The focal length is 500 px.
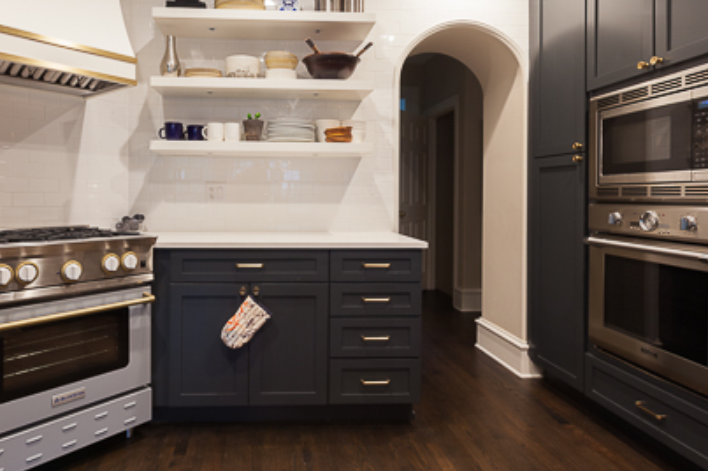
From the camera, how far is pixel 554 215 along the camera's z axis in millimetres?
3146

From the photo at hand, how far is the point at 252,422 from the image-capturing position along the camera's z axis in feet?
8.63

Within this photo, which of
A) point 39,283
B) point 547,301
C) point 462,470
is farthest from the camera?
point 547,301

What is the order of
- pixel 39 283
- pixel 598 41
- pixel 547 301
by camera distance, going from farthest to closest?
pixel 547 301, pixel 598 41, pixel 39 283

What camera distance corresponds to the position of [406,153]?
5661 millimetres

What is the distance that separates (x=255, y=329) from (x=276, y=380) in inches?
12.2

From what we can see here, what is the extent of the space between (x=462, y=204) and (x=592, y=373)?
265 centimetres

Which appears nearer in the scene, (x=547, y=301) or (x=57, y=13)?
(x=57, y=13)

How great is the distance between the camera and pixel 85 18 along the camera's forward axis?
2173 millimetres

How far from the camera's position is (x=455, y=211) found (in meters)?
5.40

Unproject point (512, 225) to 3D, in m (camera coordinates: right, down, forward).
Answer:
(1.05, -0.08, 3.59)

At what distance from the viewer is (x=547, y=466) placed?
2.38 m

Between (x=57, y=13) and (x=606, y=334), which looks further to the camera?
(x=606, y=334)

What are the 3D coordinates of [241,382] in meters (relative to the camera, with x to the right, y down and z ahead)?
(-0.58, 0.74, 2.52)

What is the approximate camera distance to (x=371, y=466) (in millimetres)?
2287

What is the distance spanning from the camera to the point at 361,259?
259 centimetres

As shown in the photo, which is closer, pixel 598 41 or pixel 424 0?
pixel 598 41

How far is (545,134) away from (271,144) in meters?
1.68

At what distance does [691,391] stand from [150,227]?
281 cm

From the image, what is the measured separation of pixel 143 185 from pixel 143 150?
220mm

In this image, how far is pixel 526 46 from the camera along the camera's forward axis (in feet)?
11.1

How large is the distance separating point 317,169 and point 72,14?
5.35ft

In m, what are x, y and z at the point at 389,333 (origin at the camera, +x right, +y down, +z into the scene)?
(0.16, 0.49, 2.64)
